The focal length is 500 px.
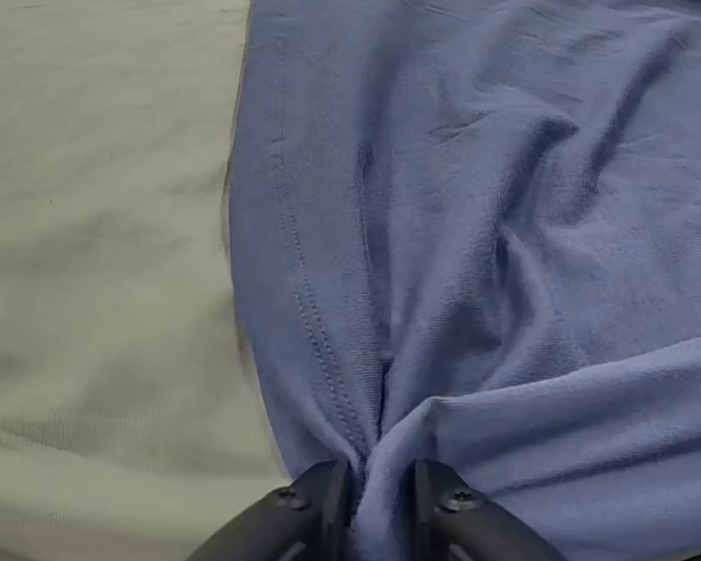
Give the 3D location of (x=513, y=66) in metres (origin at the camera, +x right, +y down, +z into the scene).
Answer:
(0.075, -0.100, 0.209)

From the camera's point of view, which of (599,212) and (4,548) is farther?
(599,212)

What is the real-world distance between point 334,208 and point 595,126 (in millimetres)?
113

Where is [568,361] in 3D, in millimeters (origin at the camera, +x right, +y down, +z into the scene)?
(56, 22, 119)

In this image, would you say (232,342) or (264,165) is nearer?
(232,342)

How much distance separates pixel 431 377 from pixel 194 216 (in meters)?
0.092

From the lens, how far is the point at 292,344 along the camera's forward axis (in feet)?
0.428

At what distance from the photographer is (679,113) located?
0.649ft

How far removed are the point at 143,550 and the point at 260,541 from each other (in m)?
0.044

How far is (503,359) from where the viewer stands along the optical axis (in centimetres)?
12.3

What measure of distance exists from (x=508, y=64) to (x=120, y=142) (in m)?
0.176

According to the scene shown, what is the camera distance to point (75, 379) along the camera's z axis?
0.396ft

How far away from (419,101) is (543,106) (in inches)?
1.99

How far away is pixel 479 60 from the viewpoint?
211 millimetres

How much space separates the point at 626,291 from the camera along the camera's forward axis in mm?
132

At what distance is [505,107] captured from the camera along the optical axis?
0.589 ft

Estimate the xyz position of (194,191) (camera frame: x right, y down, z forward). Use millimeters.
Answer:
(-55, -31, 166)

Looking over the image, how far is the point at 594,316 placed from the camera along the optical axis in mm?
127

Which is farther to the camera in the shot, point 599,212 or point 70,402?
point 599,212

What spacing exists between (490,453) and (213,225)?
0.109 meters

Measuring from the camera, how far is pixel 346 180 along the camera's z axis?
159 mm
